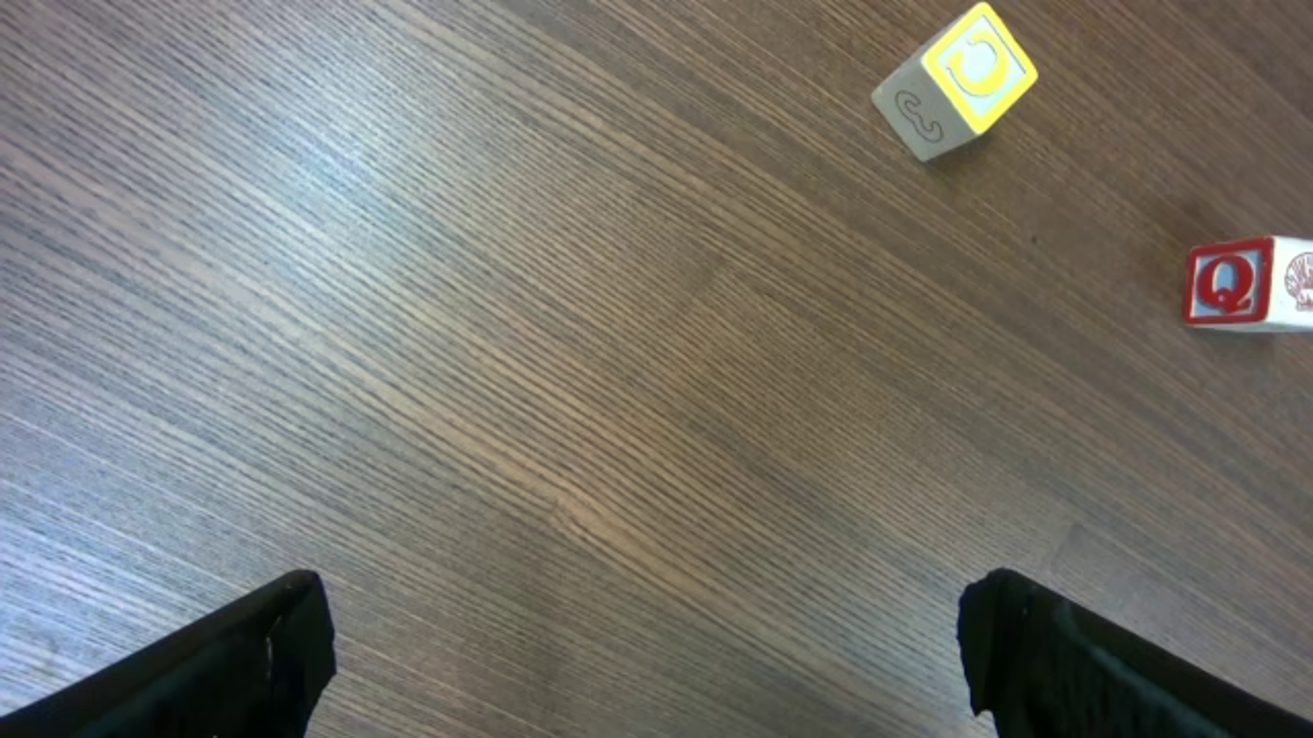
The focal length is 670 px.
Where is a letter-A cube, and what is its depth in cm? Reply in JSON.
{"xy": [969, 72], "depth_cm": 19.8}
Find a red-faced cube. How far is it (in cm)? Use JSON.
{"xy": [1252, 275], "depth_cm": 22.8}
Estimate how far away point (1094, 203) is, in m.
0.243
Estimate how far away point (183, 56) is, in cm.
18.8
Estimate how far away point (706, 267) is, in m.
0.217
